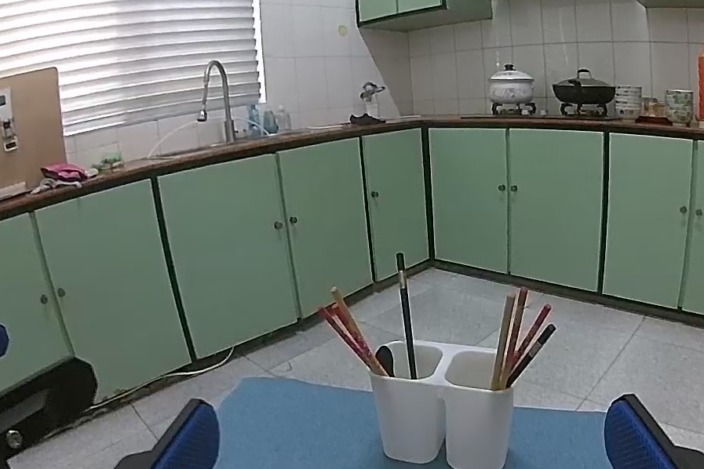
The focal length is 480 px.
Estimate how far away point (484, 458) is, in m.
0.47
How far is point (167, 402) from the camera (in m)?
1.44
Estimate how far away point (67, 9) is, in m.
1.38
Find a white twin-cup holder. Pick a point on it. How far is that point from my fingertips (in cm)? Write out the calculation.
Where the fingertips would meet: at (416, 394), depth ~ 12.9 cm
White twin-cup holder: at (452, 406), depth ~ 45.9 cm
Ahead = object depth - fingertip depth = 45.9 - 12.9 = 33.0 cm
Right of the fingertips ~ 3.9 cm
Down from the fingertips ~ 10.6 cm
Straight-line distance = sqrt(ahead**2 + right**2 + down**2) = sqrt(33.0**2 + 3.9**2 + 10.6**2) = 34.9 cm
